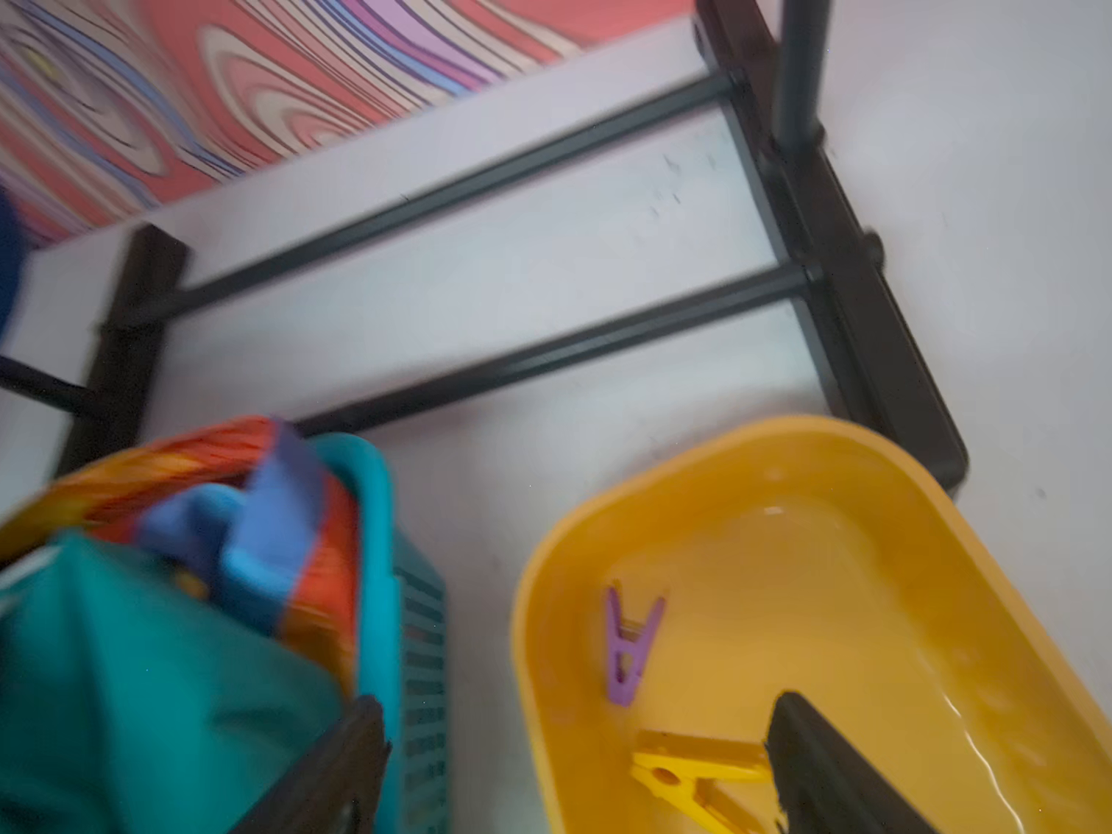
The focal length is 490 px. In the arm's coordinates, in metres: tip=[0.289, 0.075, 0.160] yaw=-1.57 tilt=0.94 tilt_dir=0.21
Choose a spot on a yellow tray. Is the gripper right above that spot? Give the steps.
Yellow tray: at (963, 580)
Where the gripper would land: (671, 707)
Gap right in the image: about 0.111 m
Gap up in the image: about 0.040 m
Image right, in the arm's axes = (cos(yaw), sin(yaw)) = (cos(-1.57), sin(-1.57)) = (0.001, -1.000)
Image up, in the arm's axes = (-sin(yaw), cos(yaw)) = (1.000, 0.001)
Move = gap right * image right + gap up * image up = 0.111 * (0.001, -1.000) + 0.040 * (1.000, 0.001) = (0.040, -0.111) m
Goal = tip + move = (0.289, 0.075) + (0.040, -0.111) = (0.329, -0.036) m
Length of the move = sqrt(0.040^2 + (-0.111)^2) = 0.118 m
Lined up (within 0.02 m)? 0.118 >= 0.02, so no
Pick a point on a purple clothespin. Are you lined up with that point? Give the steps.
Purple clothespin: at (629, 651)
Where the gripper would land: (671, 707)
Gap right in the image: about -0.019 m
Gap up in the image: about 0.023 m
Image right, in the arm's axes = (cos(yaw), sin(yaw)) = (cos(-1.57), sin(-1.57)) = (0.001, -1.000)
Image up, in the arm's axes = (-sin(yaw), cos(yaw)) = (1.000, 0.001)
Move = gap right * image right + gap up * image up = -0.019 * (0.001, -1.000) + 0.023 * (1.000, 0.001) = (0.023, 0.019) m
Goal = tip + move = (0.289, 0.075) + (0.023, 0.019) = (0.312, 0.094) m
Length of the move = sqrt(0.023^2 + 0.019^2) = 0.030 m
Lined up (within 0.02 m)? 0.030 >= 0.02, so no
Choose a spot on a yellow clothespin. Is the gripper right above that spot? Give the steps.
Yellow clothespin: at (703, 788)
Where the gripper would land: (671, 707)
Gap right in the image: about 0.011 m
Gap up in the image: about -0.029 m
Image right, in the arm's axes = (cos(yaw), sin(yaw)) = (cos(-1.57), sin(-1.57)) = (0.001, -1.000)
Image up, in the arm's axes = (-sin(yaw), cos(yaw)) = (1.000, 0.001)
Move = gap right * image right + gap up * image up = 0.011 * (0.001, -1.000) + (-0.029) * (1.000, 0.001) = (-0.029, -0.011) m
Goal = tip + move = (0.289, 0.075) + (-0.029, -0.011) = (0.260, 0.064) m
Length of the move = sqrt((-0.029)^2 + (-0.011)^2) = 0.031 m
Lined up (within 0.02 m)? 0.031 >= 0.02, so no
